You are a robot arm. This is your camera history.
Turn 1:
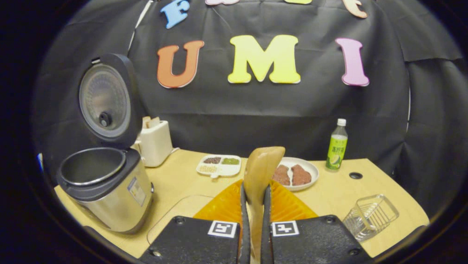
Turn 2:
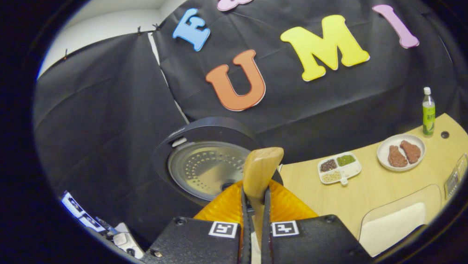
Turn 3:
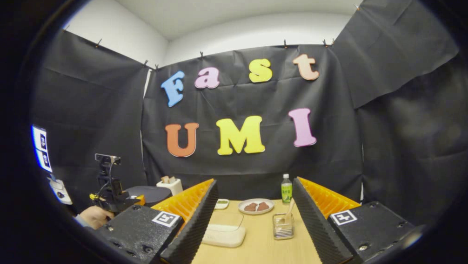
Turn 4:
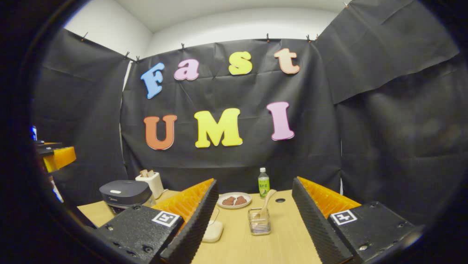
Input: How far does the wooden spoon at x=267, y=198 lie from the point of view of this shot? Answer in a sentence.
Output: The distance between the camera and the wooden spoon at x=267, y=198 comes out to 46.8cm.
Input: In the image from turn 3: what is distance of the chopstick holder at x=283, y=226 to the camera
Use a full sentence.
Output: The camera sees the chopstick holder at x=283, y=226 at a depth of 38.0cm.
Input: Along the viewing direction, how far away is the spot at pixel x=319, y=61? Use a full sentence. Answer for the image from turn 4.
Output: The spot at pixel x=319, y=61 lies at roughly 91.9cm from the camera.
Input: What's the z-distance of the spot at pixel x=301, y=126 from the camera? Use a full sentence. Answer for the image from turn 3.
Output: The distance from the camera to the spot at pixel x=301, y=126 is 90.9cm.
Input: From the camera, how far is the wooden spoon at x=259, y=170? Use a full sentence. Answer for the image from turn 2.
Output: The distance from the camera to the wooden spoon at x=259, y=170 is 10.6cm.
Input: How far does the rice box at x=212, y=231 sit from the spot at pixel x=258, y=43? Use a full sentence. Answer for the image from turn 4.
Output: The actual distance between the spot at pixel x=258, y=43 and the rice box at x=212, y=231 is close to 142.4cm.
